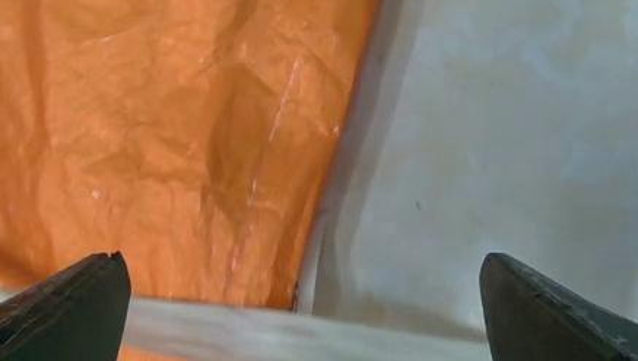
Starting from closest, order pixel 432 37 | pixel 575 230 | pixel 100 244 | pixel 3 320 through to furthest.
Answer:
pixel 3 320 → pixel 575 230 → pixel 432 37 → pixel 100 244

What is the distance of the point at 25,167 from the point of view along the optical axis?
0.799ft

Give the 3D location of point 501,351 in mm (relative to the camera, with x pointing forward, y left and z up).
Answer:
(134, -39, -36)

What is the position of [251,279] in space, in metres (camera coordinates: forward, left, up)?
(0.223, 0.024, -0.035)

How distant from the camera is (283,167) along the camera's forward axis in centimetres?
21.7

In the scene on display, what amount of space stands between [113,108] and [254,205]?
6.1 cm

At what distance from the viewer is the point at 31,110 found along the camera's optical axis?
23.3 cm

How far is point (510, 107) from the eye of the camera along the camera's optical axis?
8.17 inches

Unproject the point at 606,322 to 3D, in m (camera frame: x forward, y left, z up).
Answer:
(0.099, -0.045, -0.022)

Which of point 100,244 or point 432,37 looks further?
point 100,244

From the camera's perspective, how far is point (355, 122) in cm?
23.2

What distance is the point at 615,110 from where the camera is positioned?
0.194 m

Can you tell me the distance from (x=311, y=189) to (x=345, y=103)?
1.25 inches

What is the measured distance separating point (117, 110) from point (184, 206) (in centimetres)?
4.1

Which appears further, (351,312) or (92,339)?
(351,312)

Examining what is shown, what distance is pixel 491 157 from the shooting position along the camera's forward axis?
210 mm

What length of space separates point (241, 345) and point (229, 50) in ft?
0.337

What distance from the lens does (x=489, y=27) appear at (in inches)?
8.29

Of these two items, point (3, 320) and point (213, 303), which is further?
point (213, 303)

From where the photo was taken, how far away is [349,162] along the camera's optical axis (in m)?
0.233

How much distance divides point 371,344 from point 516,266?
10.8 cm

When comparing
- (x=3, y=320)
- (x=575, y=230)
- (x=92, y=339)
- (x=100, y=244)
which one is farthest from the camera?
(x=100, y=244)

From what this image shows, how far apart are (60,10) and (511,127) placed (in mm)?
162
